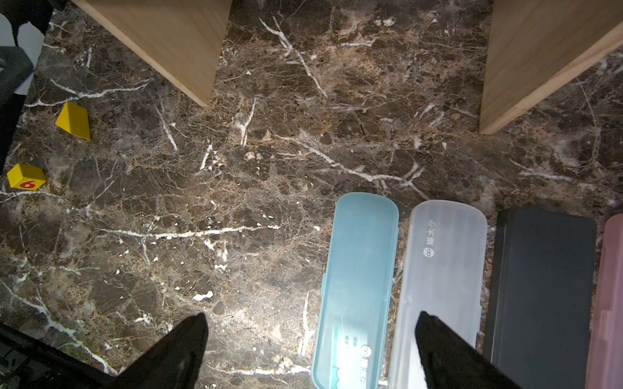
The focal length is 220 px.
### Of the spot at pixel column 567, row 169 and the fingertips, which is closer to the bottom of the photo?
The fingertips are nearer the bottom of the photo than the spot at pixel column 567, row 169.

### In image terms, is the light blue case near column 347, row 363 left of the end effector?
nope

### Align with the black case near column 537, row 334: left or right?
Right.

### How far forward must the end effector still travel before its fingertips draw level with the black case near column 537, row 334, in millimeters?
That'd be 72 millimeters.

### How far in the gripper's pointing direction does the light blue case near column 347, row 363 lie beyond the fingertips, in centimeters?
Around 7.9 centimeters to go.

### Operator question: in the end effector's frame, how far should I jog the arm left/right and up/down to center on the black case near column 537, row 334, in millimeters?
Shift 219 millimeters to the right and 113 millimeters down.

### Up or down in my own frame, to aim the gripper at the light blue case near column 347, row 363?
The gripper should go down.

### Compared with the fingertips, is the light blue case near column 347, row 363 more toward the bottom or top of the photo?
The light blue case near column 347, row 363 is nearer the bottom of the photo than the fingertips.

